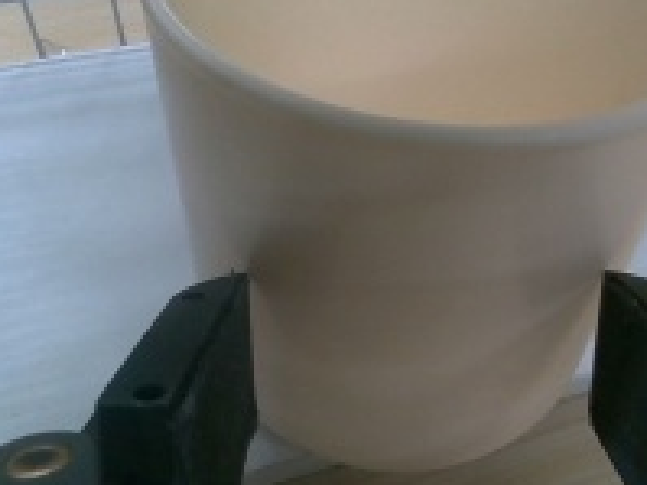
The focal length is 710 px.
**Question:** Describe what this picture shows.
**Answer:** A close-up of a plain cream-coloured cup between two dark gripper fingers, with a pale surface behind it and thin metal bars in the top left corner.

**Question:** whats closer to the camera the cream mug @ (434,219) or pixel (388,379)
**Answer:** the cream mug @ (434,219)

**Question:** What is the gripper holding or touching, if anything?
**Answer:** A cream-coloured cup

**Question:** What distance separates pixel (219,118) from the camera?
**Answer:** ~3.2 in

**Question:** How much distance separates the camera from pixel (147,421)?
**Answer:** ~2.7 in

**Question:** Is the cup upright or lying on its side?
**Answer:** The cup is upright, with its open rim facing up.

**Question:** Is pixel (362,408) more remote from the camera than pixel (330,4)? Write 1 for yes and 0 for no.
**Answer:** 0

